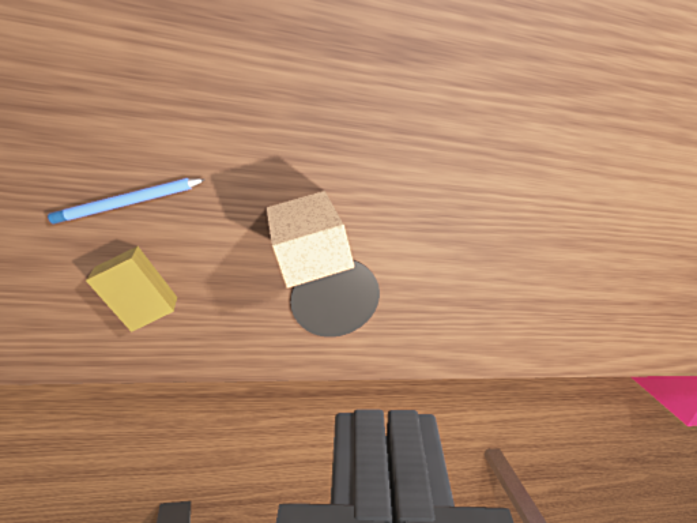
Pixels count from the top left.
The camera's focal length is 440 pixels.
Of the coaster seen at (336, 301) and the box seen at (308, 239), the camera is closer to the box.
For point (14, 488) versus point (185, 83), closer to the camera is point (185, 83).
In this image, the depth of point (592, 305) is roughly 59.8 cm.
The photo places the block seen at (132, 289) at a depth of 41.6 cm.
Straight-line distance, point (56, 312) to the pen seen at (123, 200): 14.6 cm.
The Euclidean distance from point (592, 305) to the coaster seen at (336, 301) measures 36.2 cm.
